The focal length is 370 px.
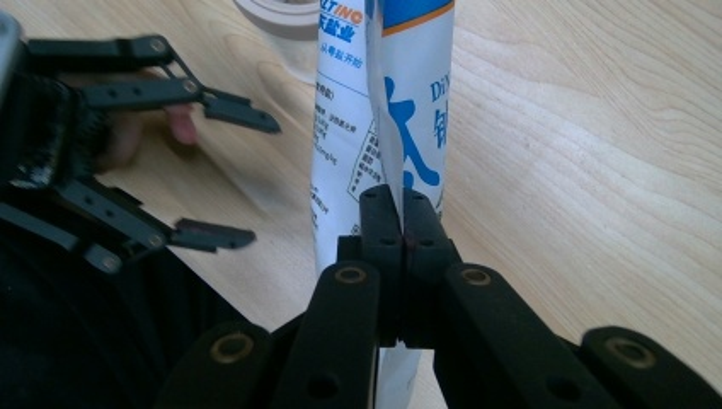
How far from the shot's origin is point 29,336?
0.258 meters

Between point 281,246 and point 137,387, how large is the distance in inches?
6.86

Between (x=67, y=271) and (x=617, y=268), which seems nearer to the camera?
(x=617, y=268)

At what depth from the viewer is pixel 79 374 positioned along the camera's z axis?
0.267m

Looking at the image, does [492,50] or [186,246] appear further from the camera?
[492,50]

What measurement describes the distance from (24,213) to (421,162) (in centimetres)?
17.0

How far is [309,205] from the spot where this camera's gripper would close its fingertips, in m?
0.147

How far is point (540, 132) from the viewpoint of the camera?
243 millimetres

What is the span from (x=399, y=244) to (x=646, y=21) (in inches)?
10.52

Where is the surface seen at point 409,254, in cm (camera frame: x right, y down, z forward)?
(1.1, 1.1, 8.2)

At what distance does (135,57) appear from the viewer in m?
0.169

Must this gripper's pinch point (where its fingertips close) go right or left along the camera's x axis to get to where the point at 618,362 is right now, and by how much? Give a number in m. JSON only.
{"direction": "right", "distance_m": 0.030}

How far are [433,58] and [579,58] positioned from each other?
0.188 meters

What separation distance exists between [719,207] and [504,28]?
0.181 metres

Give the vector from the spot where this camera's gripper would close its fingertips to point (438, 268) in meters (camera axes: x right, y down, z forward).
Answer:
(0.008, 0.007, -0.032)

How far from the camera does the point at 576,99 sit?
0.242m

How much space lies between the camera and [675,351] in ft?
0.796

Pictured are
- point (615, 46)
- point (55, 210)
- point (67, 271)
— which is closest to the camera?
point (55, 210)

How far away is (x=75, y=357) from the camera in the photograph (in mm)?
269

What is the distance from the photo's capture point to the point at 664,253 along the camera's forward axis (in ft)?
0.792

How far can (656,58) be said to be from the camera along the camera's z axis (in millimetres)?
238

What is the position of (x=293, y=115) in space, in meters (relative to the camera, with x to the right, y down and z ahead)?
(-0.045, -0.061, 0.251)

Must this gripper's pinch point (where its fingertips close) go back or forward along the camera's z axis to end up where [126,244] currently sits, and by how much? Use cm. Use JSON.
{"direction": "forward", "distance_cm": 6.8}

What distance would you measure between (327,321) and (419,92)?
0.255ft

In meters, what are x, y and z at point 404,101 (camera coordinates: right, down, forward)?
(0.013, -0.031, 0.113)

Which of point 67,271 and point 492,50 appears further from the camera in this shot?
point 67,271

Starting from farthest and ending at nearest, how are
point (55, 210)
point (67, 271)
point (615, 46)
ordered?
point (67, 271) > point (615, 46) > point (55, 210)
